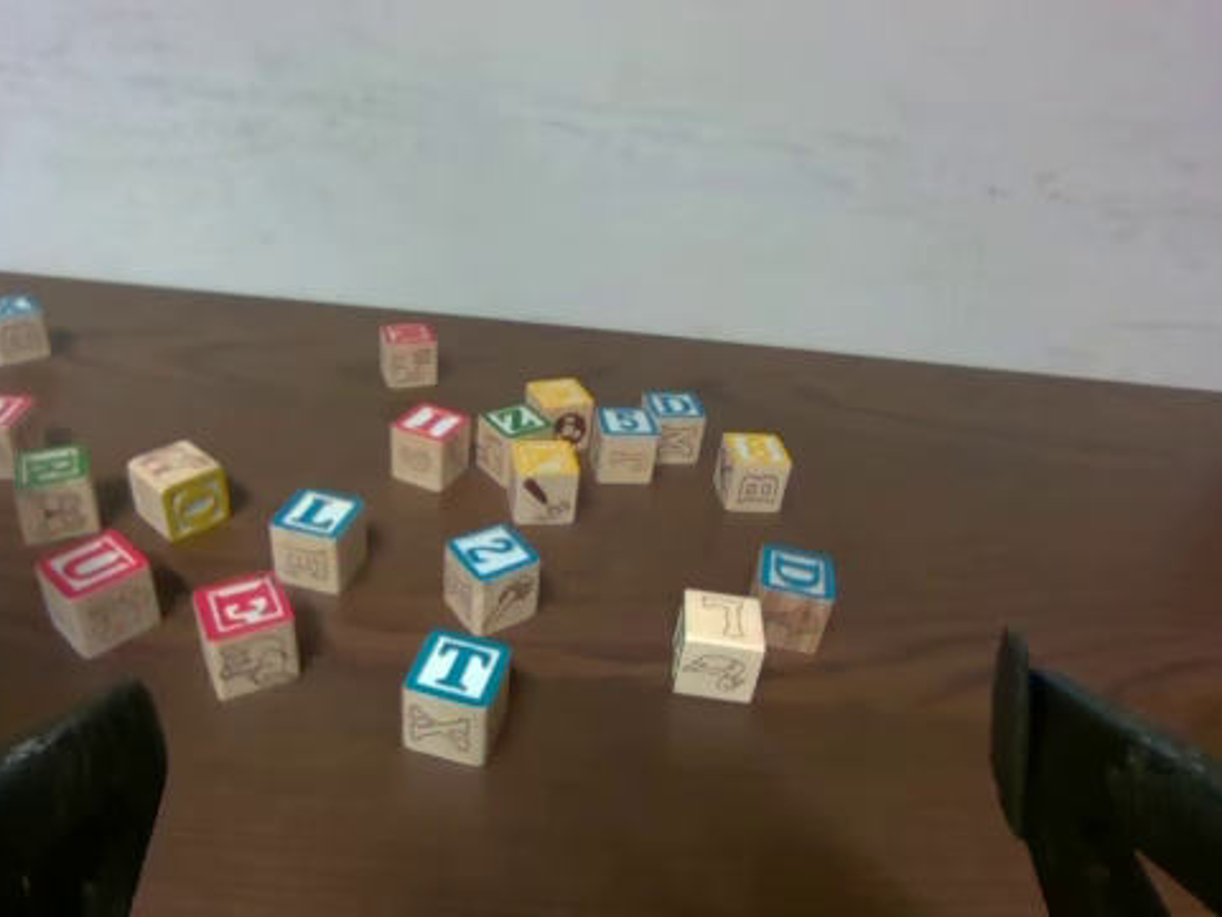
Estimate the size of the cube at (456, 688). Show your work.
Actual size ≈ 4.0 cm
Edges: (440, 754), (469, 638)
Size in the image = √((469 - 440)² + (754 - 638)²) = 120 px
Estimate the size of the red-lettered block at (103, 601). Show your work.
Actual size ≈ 4.0 cm
Edges: (79, 546), (121, 641)
Size in the image = √((121 - 79)² + (641 - 546)²) = 104 px
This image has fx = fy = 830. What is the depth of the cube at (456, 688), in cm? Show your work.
Depth = focal length · actual size / size in the image = 830 · 4.0 / 120 = 27.7 cm
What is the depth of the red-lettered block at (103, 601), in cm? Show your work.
Depth = focal length · actual size / size in the image = 830 · 4.0 / 104 = 31.9 cm
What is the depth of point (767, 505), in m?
0.437
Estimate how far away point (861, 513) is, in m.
0.450
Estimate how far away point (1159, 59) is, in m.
0.530
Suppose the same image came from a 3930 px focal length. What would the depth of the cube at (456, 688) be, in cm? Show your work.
Depth = focal length · actual size / size in the image = 3930 · 4.0 / 120 = 131.0 cm
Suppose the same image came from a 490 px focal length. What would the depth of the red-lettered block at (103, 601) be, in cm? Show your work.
Depth = focal length · actual size / size in the image = 490 · 4.0 / 104 = 18.8 cm
